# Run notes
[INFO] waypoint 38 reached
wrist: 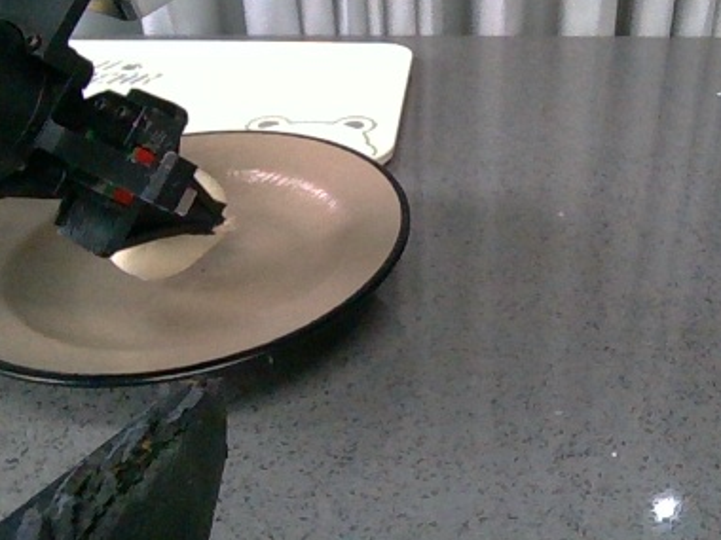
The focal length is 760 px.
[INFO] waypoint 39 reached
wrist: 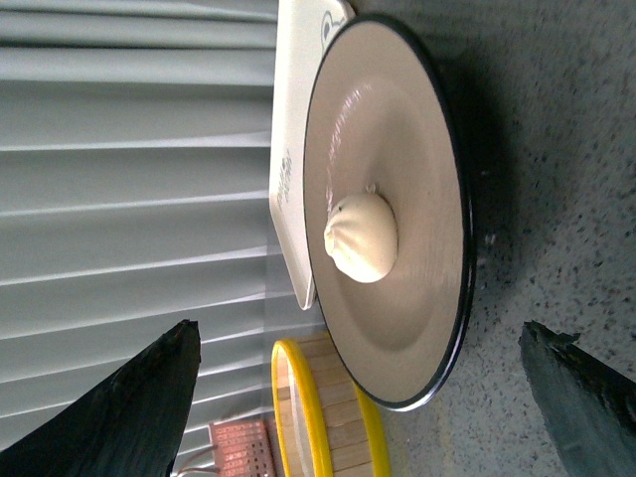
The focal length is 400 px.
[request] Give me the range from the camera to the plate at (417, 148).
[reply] It's about 8.3 in away.
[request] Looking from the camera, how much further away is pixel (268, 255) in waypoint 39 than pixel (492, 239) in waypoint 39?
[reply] About 27.5 in further away.
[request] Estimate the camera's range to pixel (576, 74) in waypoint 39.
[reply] I'd say 5.5 in.
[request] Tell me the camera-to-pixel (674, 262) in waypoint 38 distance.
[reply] Close to 16.2 in.
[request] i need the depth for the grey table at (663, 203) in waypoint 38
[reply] The camera is 18.5 in from the grey table at (663, 203) in waypoint 38.
